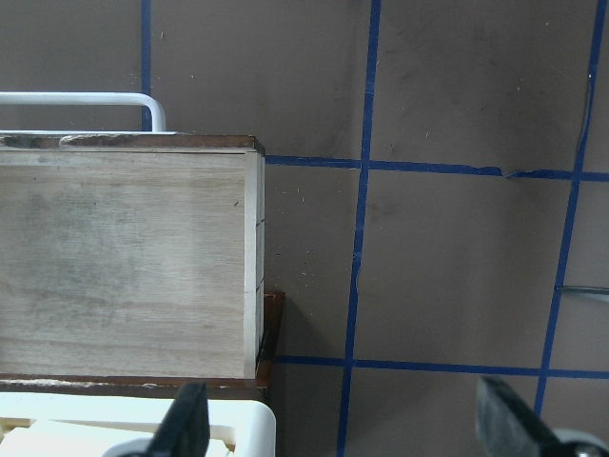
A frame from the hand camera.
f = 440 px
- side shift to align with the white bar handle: Left: 0.200 m
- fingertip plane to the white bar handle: 0.197 m
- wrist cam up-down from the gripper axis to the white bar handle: Up: 0.140 m
